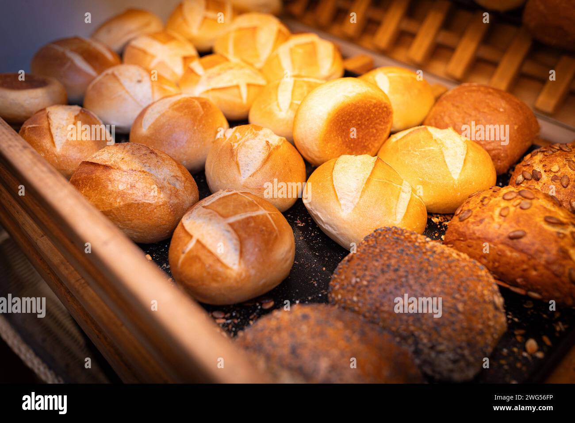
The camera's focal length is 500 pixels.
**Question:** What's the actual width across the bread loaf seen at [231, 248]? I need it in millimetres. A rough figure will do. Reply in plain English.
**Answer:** Approximately 89 millimetres.

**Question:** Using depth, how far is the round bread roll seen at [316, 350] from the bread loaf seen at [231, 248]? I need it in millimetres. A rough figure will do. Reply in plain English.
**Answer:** It's about 106 millimetres.

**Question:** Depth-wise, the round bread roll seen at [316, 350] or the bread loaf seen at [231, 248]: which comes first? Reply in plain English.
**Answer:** The round bread roll, by the look of it.

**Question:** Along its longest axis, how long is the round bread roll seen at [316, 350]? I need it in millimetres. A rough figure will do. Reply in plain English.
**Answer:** Estimated 99 millimetres.

